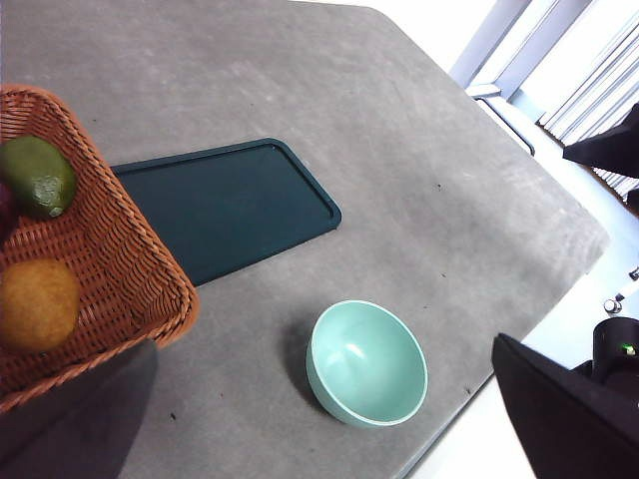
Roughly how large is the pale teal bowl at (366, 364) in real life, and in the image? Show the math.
Actual size: about 12.3 cm
Edges: (366, 301), (366, 427)
Apparent size = 427 - 301 = 126 px
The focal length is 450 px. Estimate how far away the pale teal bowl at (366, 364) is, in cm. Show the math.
Distance from the camera = focal length * actual size / apparent size = 450 * 12.3 / 126 = 43.9 cm
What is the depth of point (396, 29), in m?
1.104
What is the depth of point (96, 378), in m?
0.098
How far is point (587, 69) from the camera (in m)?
2.987
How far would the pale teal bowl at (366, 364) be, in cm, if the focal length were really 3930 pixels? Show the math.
Distance from the camera = focal length * actual size / apparent size = 3930 * 12.3 / 126 = 383.6 cm
